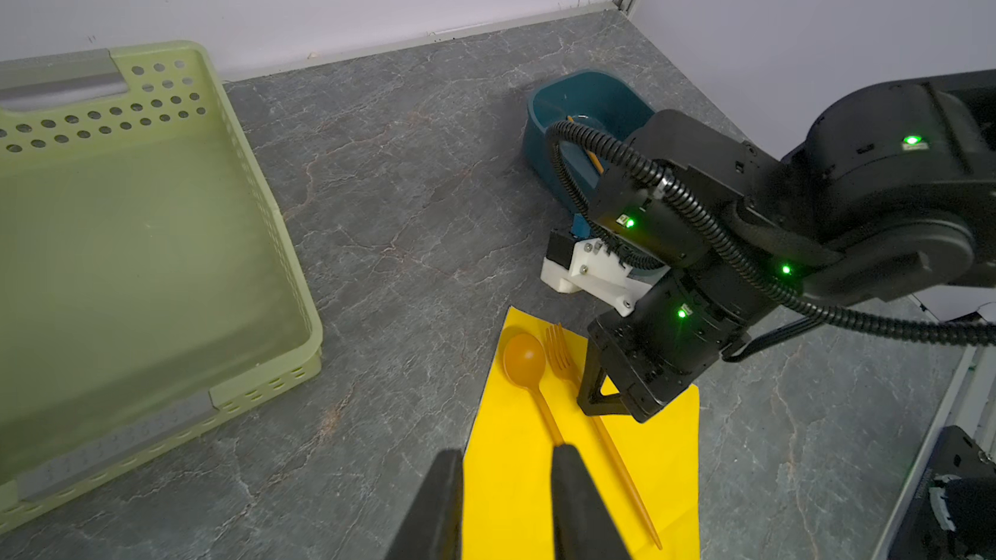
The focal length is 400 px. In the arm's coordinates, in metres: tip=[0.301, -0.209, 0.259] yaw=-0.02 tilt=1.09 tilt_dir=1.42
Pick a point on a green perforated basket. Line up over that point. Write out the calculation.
Green perforated basket: at (268, 201)
Where the gripper would land: (418, 522)
Offset right in the picture ≈ -0.133 m
Offset up in the picture ≈ 0.180 m
Picture right, in the arm's axes = (cos(yaw), sin(yaw)) = (cos(-0.02), sin(-0.02)) = (1.000, -0.020)
Picture up, in the arm's axes = (-sin(yaw), cos(yaw)) = (0.020, 1.000)
Move = offset right × picture right + offset up × picture up = -0.133 × (1.000, -0.020) + 0.180 × (0.020, 1.000) = (-0.129, 0.183) m
Target = tip + move = (0.301, -0.209) + (-0.129, 0.183) = (0.172, -0.026) m
Length of the move = √((-0.129)² + 0.183²) = 0.224 m
Already lined up (within 0.02 m)? 0.224 ≥ 0.02, so no
